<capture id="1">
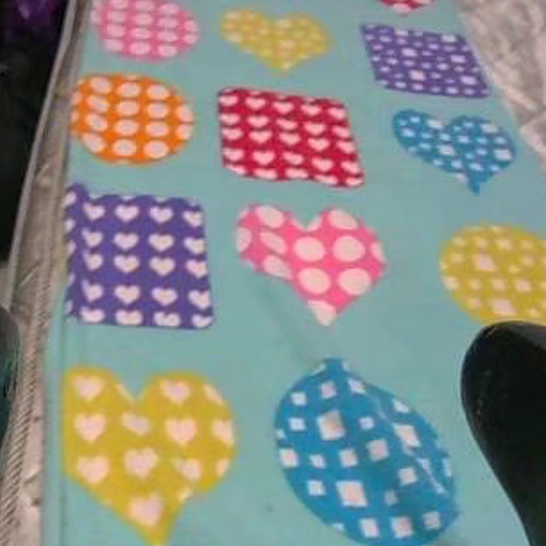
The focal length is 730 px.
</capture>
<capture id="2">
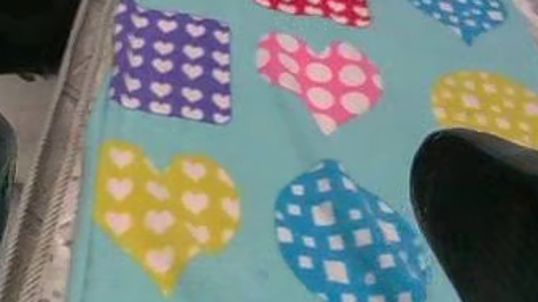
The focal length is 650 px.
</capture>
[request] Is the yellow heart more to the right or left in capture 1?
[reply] left
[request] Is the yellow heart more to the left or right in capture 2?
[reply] left
